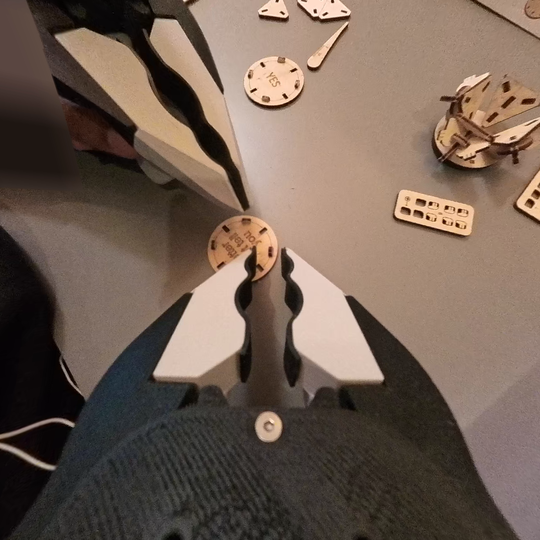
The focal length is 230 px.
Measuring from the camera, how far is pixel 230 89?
0.672ft

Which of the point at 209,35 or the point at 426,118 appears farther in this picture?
the point at 209,35

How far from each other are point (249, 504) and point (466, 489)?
0.139ft

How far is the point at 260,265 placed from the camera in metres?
0.168

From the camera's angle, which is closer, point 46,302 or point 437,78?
point 46,302

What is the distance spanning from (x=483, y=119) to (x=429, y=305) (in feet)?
0.484

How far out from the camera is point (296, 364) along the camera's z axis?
73mm

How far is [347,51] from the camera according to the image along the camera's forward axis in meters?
0.207

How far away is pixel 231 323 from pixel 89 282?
156mm

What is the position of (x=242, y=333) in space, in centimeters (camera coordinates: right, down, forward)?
(-0.9, 2.1, 7.6)

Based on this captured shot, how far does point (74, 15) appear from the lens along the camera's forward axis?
0.094 m

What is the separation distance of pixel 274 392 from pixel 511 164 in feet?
0.812

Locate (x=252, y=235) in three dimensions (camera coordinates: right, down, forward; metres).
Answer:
(-0.013, -0.026, 0.173)

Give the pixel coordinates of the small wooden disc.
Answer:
(242, 248)

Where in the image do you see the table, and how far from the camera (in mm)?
(350,175), 182 mm

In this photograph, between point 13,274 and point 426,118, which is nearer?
point 13,274

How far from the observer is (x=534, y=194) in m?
0.170

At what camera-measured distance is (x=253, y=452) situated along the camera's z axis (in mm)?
46

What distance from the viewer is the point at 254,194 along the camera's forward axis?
18.3 centimetres
